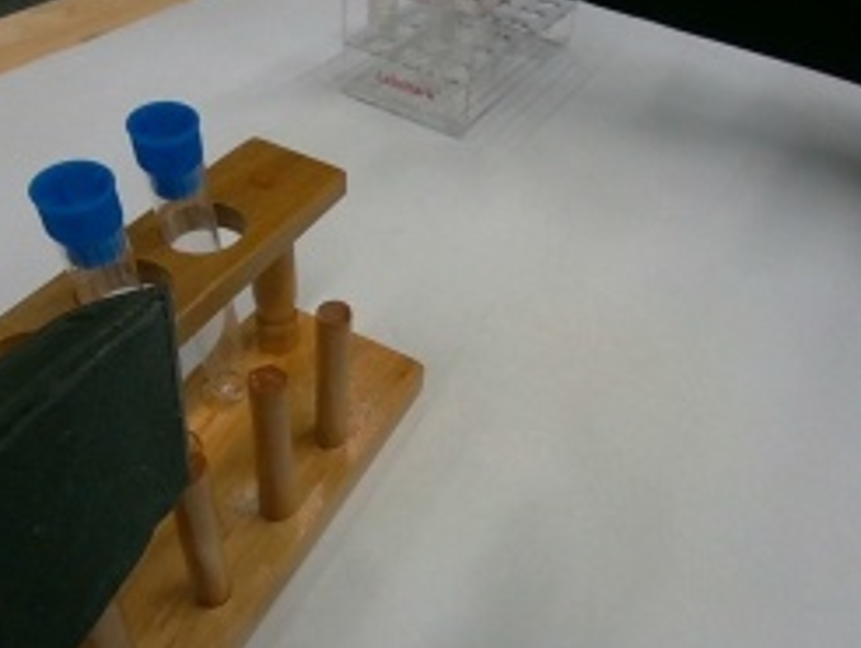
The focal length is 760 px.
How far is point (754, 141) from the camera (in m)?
0.454
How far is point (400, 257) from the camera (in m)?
0.338
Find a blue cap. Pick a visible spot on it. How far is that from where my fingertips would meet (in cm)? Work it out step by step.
Where the fingertips would meet: pixel (537, 342), depth ~ 11.4 cm
Blue cap: pixel (166, 120), depth ~ 17.7 cm
Forward = object depth - fingertip depth = 17.7 - 11.4 = 6.3 cm
Right of the fingertips ~ -8.1 cm
Down from the fingertips ~ -4.7 cm
Total distance = sqrt(forward**2 + right**2 + down**2) = sqrt(6.3**2 + (-8.1)**2 + (-4.7)**2) = 11.3 cm
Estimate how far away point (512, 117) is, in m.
0.443
